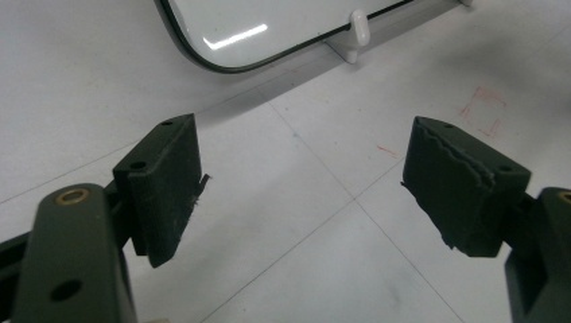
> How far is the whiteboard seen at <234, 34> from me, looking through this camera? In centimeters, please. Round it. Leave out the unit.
15
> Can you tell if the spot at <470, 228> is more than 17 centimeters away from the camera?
no
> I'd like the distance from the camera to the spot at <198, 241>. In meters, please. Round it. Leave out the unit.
0.14
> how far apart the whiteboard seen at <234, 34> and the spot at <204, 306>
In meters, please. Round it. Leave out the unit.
0.13
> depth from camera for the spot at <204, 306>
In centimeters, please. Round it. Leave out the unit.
12
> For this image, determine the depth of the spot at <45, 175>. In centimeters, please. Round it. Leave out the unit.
14
